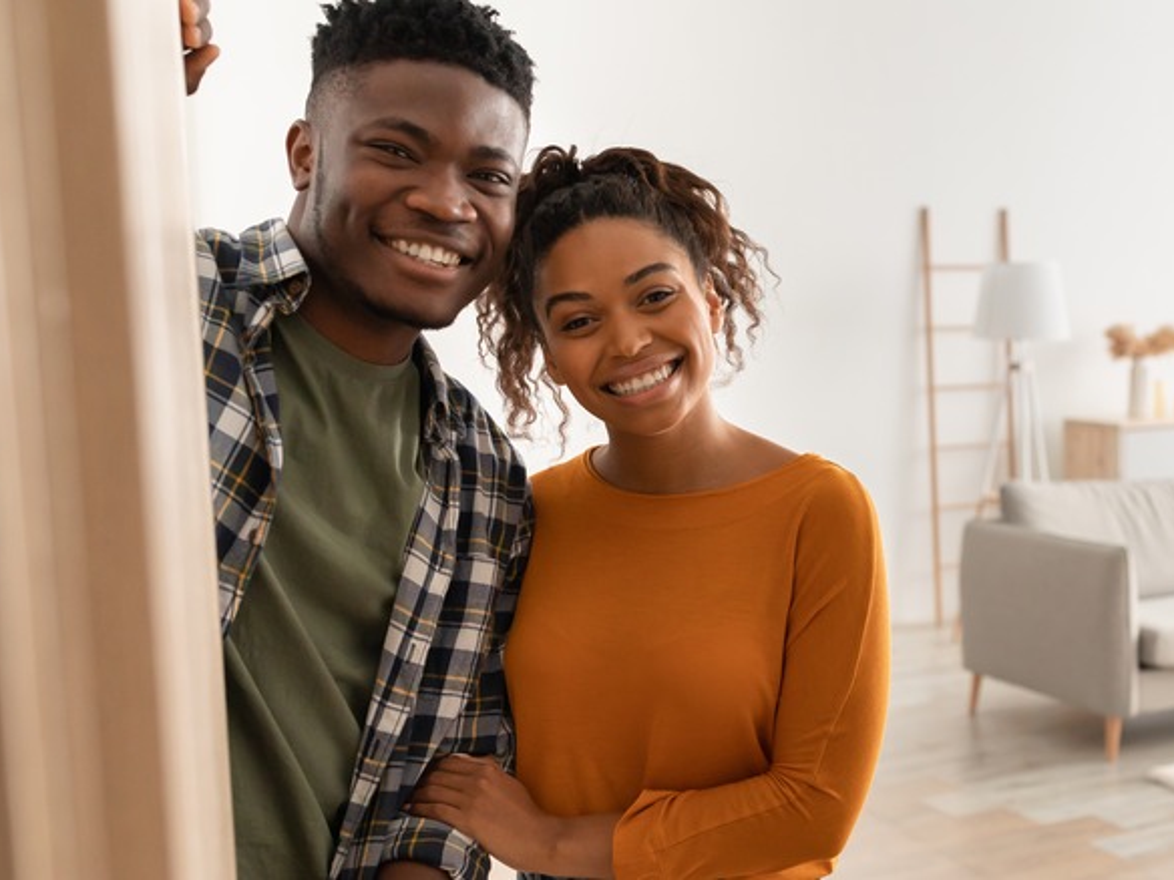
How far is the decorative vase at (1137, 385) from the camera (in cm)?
669.9
